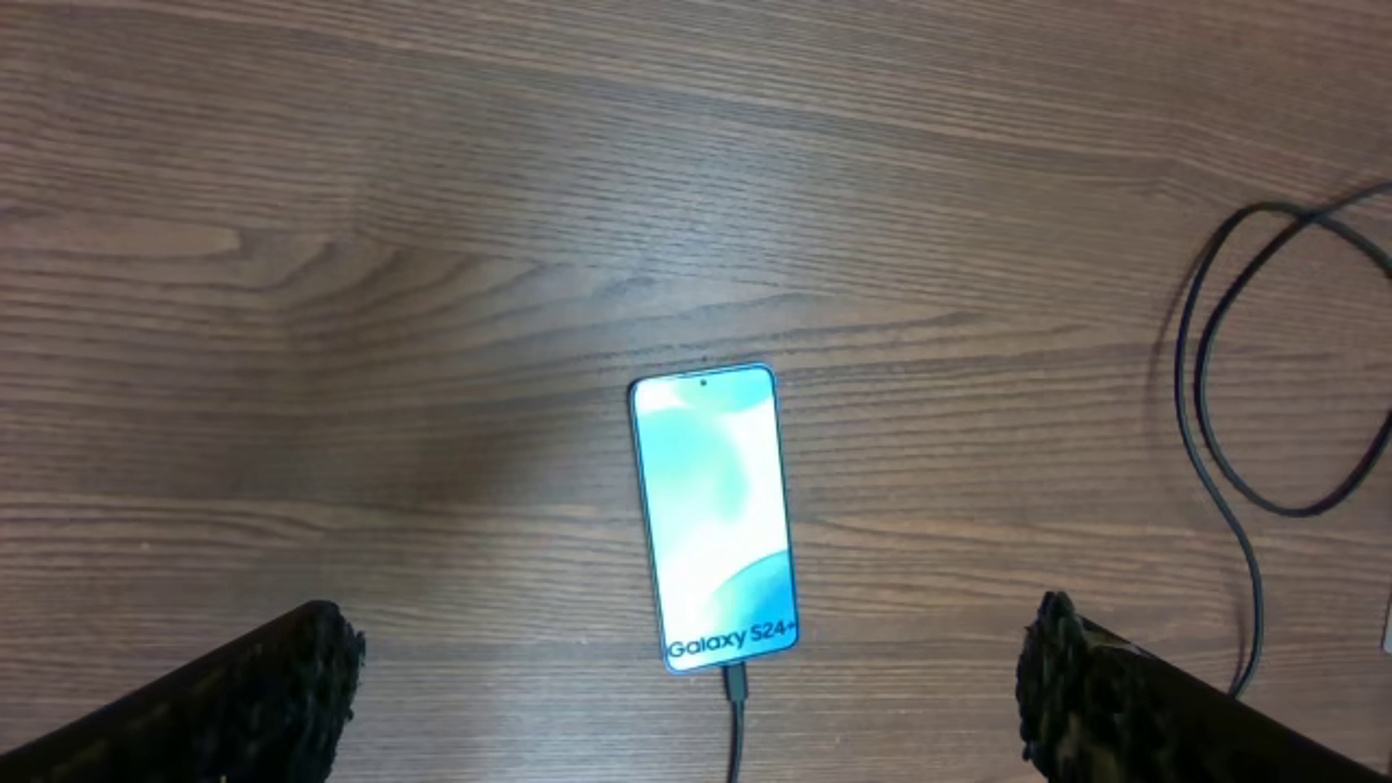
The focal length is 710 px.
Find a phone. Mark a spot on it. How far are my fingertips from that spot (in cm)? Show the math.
Where the fingertips would meet: pixel (688, 643), depth ≈ 9.5 cm
Phone: pixel (703, 412), depth ≈ 36.1 cm
Ahead = object depth - fingertip depth = 36.1 - 9.5 = 26.6 cm
Right of the fingertips ≈ 0.5 cm
Down from the fingertips ≈ -2.4 cm
Total distance = √(ahead² + right² + down²) = √(26.6² + 0.5² + (-2.4)²) = 26.7 cm
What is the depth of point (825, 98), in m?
0.364
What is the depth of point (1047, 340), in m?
0.409
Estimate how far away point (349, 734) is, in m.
0.353
